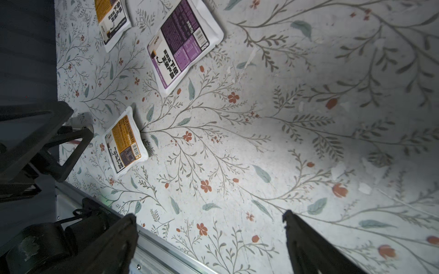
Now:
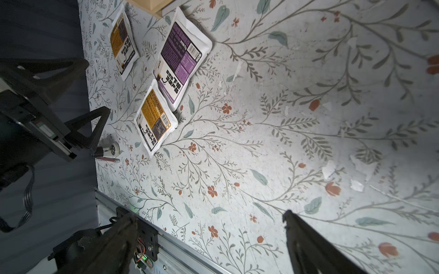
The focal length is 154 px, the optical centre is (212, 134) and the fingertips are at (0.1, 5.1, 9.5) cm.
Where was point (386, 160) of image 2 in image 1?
[396, 164]
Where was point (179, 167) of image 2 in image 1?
[168, 157]
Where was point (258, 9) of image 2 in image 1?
out of view
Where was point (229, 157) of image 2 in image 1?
[230, 151]
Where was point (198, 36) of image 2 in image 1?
[208, 22]
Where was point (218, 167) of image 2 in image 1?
[215, 160]
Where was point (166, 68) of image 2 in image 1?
[164, 46]
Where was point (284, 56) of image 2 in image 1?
[306, 48]
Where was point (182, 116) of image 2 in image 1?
[178, 101]
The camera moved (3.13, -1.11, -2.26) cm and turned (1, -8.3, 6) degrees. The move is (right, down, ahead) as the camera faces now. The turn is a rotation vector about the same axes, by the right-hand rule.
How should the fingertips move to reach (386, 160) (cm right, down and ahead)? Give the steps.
Match in image 1: (396, 164)
Lens distortion: small
Without the rotation = (396, 164) rotated by (-1, 8.3, -6) degrees = (466, 149)
Shift in x = 466 - 386 = 80 px
Pixels from centre = 466 - 212 = 254 px
Depth = (focal length * move right - pixels from centre * move ahead) / shift = (154 * 3.13 - 254 * (-2.26)) / 80 = (482.02 - (-574.04)) / 80 = 1056.06 / 80 = 13.2 cm
Right of the camera = (x - centre x) * depth / focal length = (386 - 212) * 13.2 / 154 = 14.9 cm
Down from the camera = (y - centre y) * depth / focal length = (160 - 134) * 13.2 / 154 = 2.2 cm
Offset = (right, down, depth) - fingertips = (14.9, 2.2, 13.2) - (0.1, 5.1, 9.5) = (14.8, -2.9, 3.7) cm
Between the fingers? no
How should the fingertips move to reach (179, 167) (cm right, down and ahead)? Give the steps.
Match in image 1: (168, 157)
Lens distortion: small
Without the rotation = (168, 157) rotated by (-1, 8.3, -6) degrees = (194, 162)
Shift in x = 194 - 179 = 15 px
Pixels from centre = 194 - 212 = -18 px
Depth = (focal length * move right - pixels from centre * move ahead) / shift = (154 * 3.13 - (-18) * (-2.26)) / 15 = (482.02 - 40.68) / 15 = 441.34 / 15 = 29.4 cm
Right of the camera ≈ -6.4 cm
Down from the camera ≈ 5.9 cm
Offset = (right, down, depth) - fingertips = (-6.4, 5.9, 29.4) - (0.1, 5.1, 9.5) = (-6.5, 0.8, 19.9) cm
Between the fingers? no
